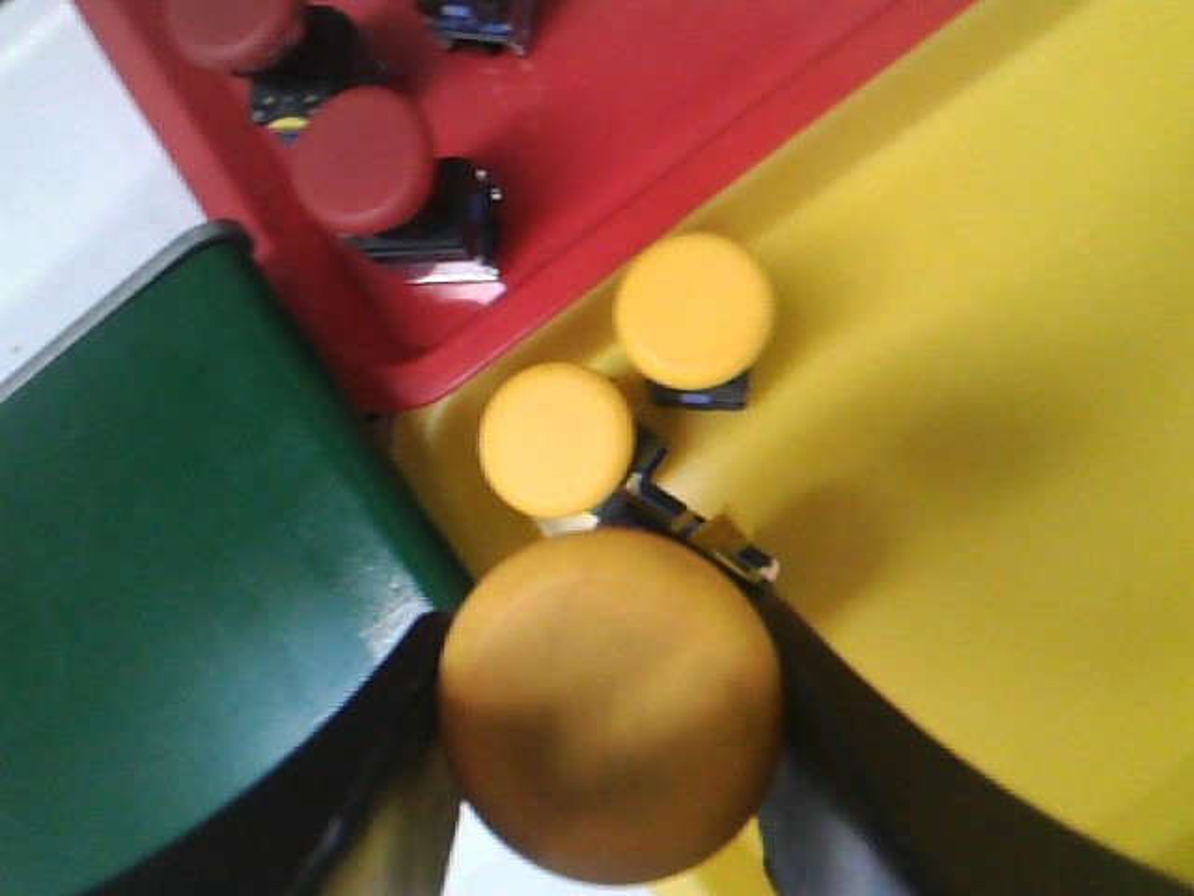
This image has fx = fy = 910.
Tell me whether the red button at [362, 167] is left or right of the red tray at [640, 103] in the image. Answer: left
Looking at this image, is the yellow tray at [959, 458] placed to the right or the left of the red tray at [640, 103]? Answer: right
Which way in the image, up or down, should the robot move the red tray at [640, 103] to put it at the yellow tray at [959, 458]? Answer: down
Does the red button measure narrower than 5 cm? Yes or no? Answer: yes
